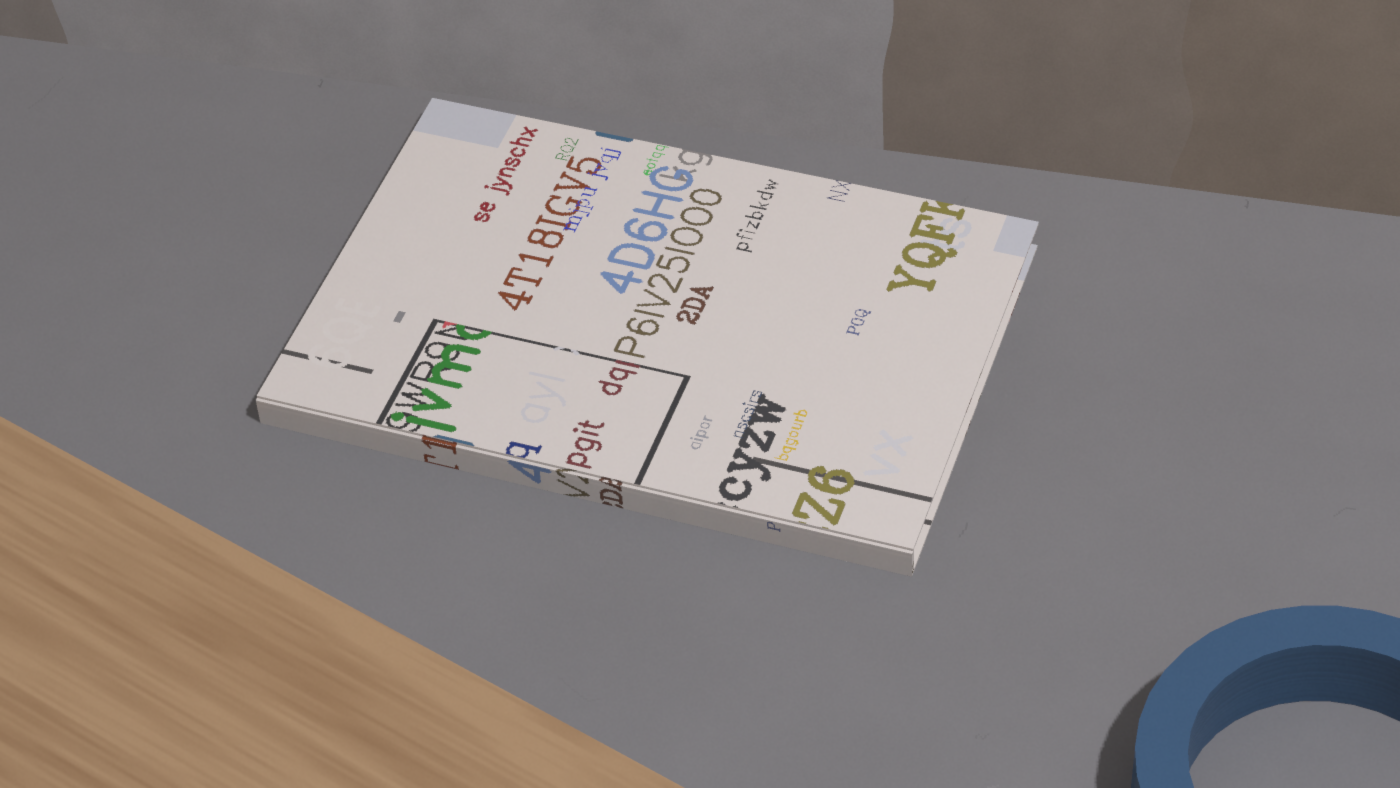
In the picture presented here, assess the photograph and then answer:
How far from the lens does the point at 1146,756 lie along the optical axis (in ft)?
2.621

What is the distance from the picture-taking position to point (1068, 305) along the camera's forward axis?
37.09 inches

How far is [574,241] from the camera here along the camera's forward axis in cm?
95.4

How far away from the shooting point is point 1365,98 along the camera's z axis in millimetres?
1206

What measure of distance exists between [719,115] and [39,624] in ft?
1.615

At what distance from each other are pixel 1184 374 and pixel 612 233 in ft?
0.581

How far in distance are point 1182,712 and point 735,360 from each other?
0.182 meters

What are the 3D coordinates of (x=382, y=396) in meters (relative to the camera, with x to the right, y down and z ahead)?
(-0.092, 0.001, 0.913)

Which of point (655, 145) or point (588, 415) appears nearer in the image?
point (588, 415)

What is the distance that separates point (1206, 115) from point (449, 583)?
471 mm

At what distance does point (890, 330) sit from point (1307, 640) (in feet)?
0.545

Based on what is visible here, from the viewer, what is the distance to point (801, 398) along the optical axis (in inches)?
35.66

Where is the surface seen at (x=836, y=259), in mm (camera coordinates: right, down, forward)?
(41, -40, 944)

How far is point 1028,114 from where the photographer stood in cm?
125.1

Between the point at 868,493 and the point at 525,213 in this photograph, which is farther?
the point at 525,213

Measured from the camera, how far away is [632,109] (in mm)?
1300

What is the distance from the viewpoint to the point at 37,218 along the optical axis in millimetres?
986

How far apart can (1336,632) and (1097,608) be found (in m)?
0.070

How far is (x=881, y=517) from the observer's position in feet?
2.867

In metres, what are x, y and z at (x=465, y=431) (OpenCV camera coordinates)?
(-0.067, 0.011, 0.902)

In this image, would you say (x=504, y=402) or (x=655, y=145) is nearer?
(x=504, y=402)
